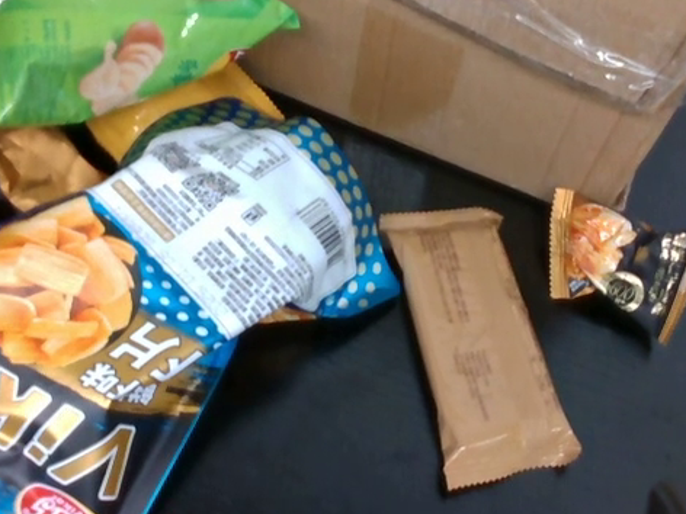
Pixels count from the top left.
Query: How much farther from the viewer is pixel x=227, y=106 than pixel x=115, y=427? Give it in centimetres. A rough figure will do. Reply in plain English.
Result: Seen from the camera, pixel x=227, y=106 lies further off than pixel x=115, y=427 by about 11 centimeters.
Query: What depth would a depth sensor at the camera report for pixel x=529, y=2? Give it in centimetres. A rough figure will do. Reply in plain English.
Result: The estimated depth of pixel x=529, y=2 from the camera is 37 centimeters.
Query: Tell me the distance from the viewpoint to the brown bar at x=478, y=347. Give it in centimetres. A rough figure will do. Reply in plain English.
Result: Measured from the camera, the brown bar at x=478, y=347 is 41 centimeters away.
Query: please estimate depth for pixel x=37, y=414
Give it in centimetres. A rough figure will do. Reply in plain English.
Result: The distance from the camera to pixel x=37, y=414 is 35 centimeters.
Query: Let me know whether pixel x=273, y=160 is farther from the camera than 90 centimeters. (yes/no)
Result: No.
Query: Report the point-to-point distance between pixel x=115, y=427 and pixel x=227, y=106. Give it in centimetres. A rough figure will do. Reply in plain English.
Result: Pixel x=227, y=106 lies at a distance from pixel x=115, y=427 of about 18 centimeters.
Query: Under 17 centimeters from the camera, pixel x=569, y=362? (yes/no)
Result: No.
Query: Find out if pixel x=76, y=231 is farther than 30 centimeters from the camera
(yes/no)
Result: Yes.
